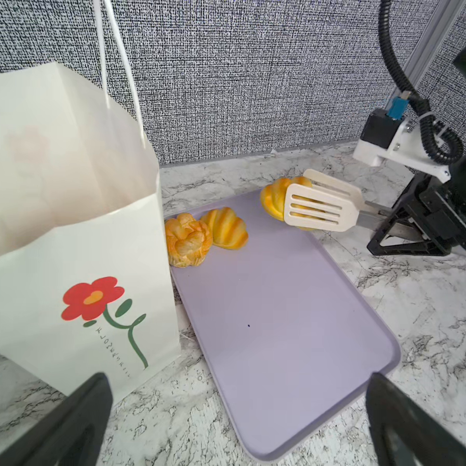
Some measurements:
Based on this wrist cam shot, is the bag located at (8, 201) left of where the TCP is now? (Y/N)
Y
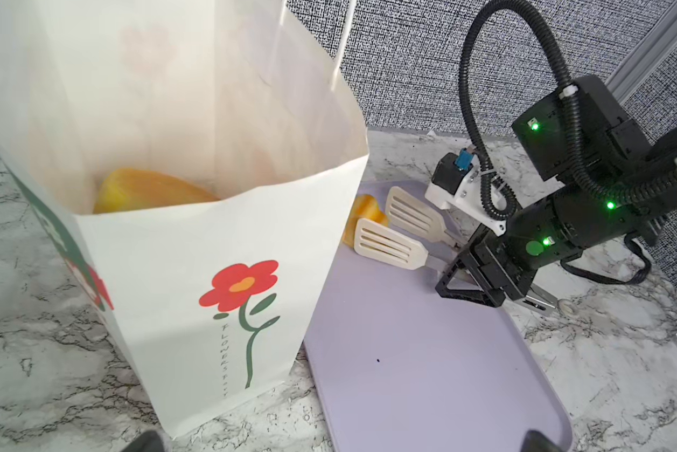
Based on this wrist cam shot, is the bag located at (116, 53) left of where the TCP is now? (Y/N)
Y
